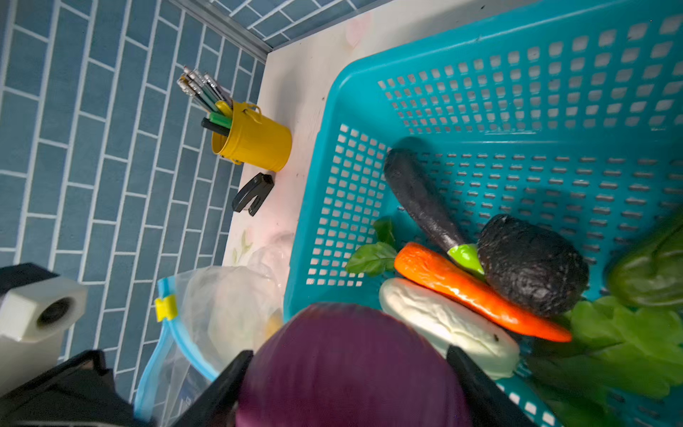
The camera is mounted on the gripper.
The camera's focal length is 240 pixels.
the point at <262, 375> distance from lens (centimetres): 7
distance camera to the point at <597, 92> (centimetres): 16
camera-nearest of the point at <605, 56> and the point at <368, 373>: point at <368, 373>
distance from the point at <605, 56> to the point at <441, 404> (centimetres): 19
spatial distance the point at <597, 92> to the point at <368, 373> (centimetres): 22
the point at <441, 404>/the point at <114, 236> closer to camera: point at <441, 404>
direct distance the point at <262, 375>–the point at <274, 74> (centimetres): 64
